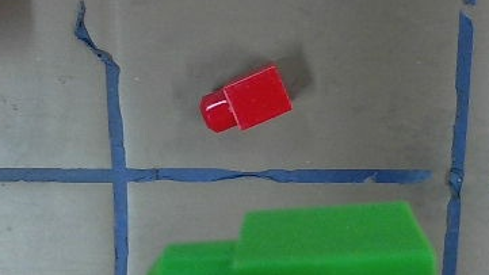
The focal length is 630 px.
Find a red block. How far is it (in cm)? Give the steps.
Position in the image: (255, 98)
Endpoints: (204, 121), (284, 86)
Size in pixels = sqrt((284 - 204)**2 + (121 - 86)**2) = 87 px
Physical size ~ 5.6 cm
Depth = focal length * physical size / size in pixels = 630 * 5.6 / 87 = 40.6 cm
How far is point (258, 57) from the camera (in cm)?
42.6
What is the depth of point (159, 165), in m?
0.443
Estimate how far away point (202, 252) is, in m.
0.134
